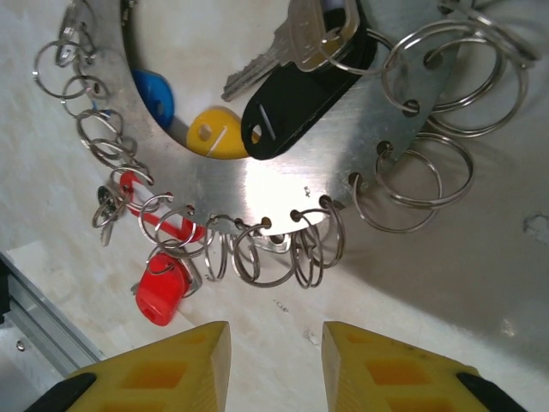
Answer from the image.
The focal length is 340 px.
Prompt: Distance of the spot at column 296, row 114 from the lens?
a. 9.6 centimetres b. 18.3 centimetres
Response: a.

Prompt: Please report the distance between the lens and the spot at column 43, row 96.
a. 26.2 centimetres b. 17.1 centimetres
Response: b.

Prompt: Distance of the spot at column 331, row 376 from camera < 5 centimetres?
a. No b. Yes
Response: a.

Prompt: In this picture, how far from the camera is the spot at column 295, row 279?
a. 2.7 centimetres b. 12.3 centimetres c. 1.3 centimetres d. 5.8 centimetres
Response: b.

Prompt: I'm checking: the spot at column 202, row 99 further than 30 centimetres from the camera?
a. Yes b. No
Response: b.

